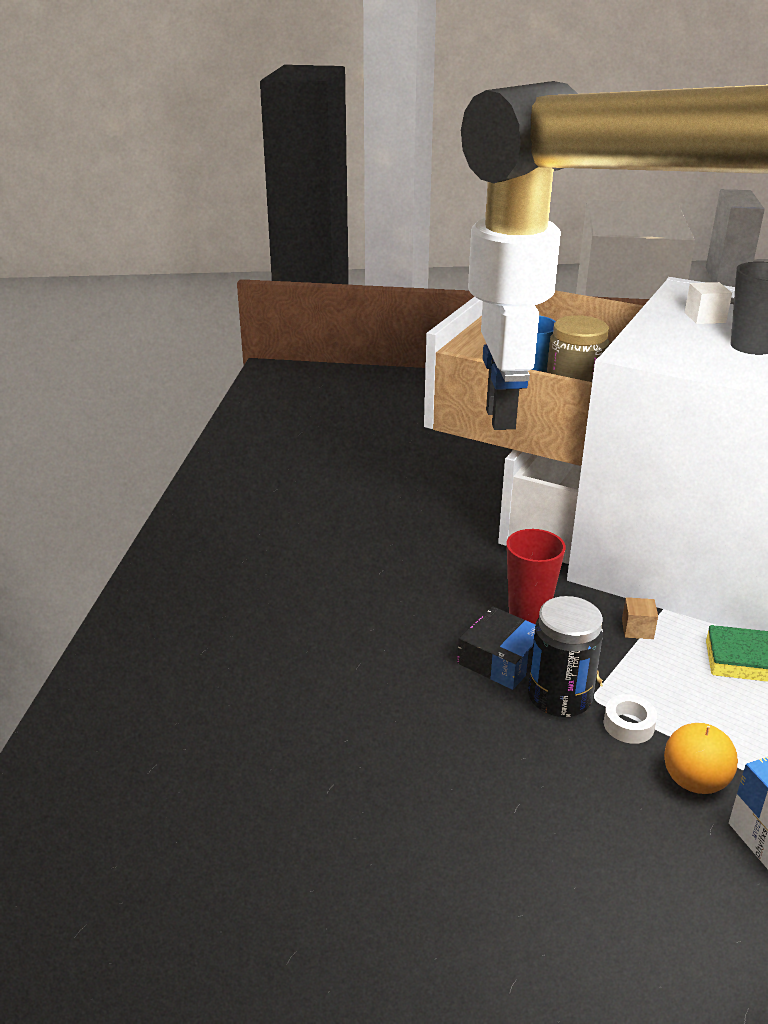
- Q: distance between the block at <708, 303> and the cube at <639, 618>, in inches? A rough figure will do. Tell me briefly.
- Somewhere around 15 inches.
- From where this photo was taken, how far away is the block at <708, 303>, in inches? A rough figure will do. Tell me briefly.
- The camera is 45 inches from the block at <708, 303>.
- Would you say the box at <498, 647> lies more than 20 inches from where the camera is?
- Yes.
